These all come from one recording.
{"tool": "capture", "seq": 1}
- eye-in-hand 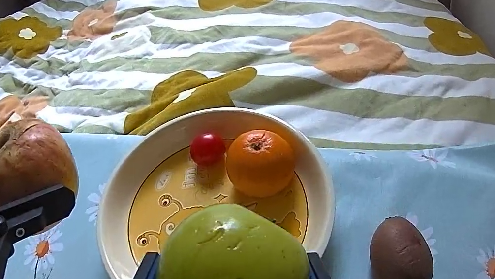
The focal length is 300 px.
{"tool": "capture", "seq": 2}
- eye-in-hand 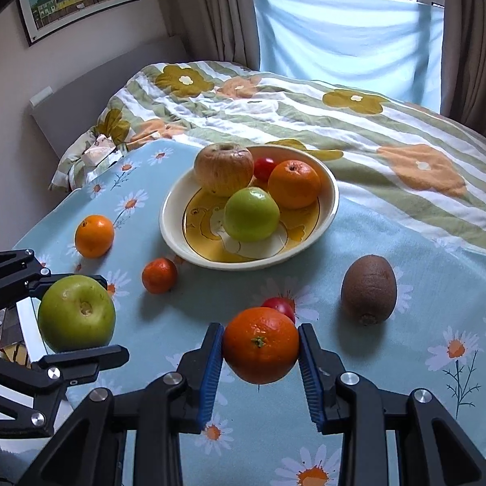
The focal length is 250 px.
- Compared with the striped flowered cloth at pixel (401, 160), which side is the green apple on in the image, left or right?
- Left
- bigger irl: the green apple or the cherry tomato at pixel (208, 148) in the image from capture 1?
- The green apple
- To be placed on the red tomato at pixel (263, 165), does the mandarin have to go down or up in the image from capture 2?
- Up
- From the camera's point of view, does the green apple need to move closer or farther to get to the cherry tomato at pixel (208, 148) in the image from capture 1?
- Farther
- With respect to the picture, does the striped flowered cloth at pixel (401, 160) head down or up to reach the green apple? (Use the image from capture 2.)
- Down
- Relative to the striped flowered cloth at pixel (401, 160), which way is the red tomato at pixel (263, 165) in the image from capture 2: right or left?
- Left
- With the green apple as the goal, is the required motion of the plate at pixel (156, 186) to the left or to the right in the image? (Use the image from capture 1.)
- Right
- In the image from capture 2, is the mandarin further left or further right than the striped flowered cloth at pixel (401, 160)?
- Left
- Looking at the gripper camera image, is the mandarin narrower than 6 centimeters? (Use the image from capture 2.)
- Yes
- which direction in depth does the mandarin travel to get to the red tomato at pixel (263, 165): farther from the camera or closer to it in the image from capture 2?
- Farther
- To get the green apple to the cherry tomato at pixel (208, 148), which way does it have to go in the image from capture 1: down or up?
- Up
